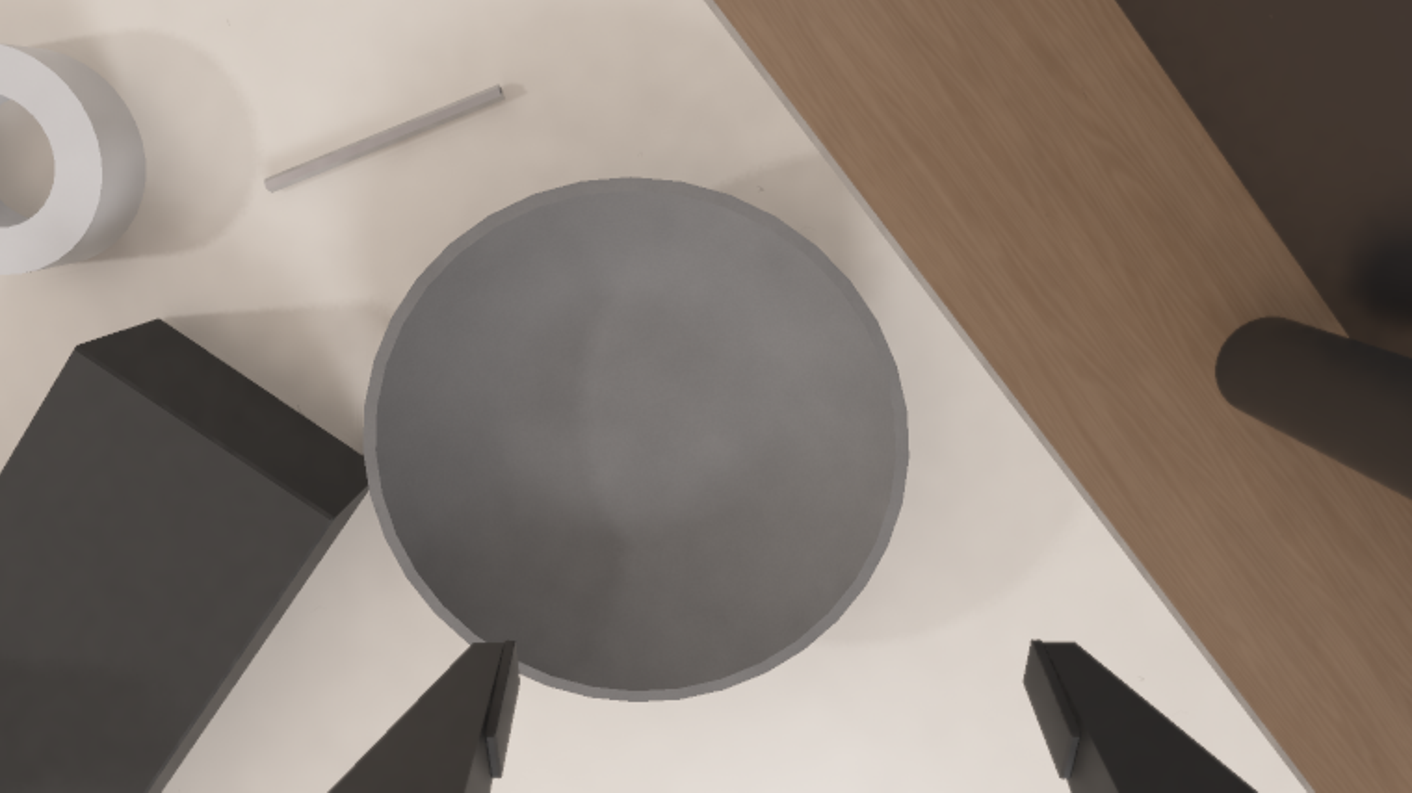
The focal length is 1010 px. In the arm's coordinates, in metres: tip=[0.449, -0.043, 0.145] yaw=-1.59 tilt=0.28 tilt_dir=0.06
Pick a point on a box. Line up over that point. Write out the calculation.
Box: at (114, 576)
Spot straight below the gripper: (743, 408)
Error right in the picture ≈ -0.150 m
Error up in the picture ≈ -0.033 m
Picture right, in the arm's axes = (cos(yaw), sin(yaw)) = (cos(-1.59), sin(-1.59)) = (-0.019, -1.000)
Picture up, in the arm's axes = (-sin(yaw), cos(yaw)) = (1.000, -0.019)
Move = error right * picture right + error up * picture up = -0.150 * (-0.019, -1.000) + (-0.033) * (1.000, -0.019) = (-0.030, 0.151) m
New position = tip + move = (0.449, -0.043) + (-0.030, 0.151) = (0.419, 0.108) m
Distance to move = sqrt((-0.030)^2 + 0.151^2) = 0.154 m
Lined up before the move (within 0.02 m)? 0.154 >= 0.02, so no
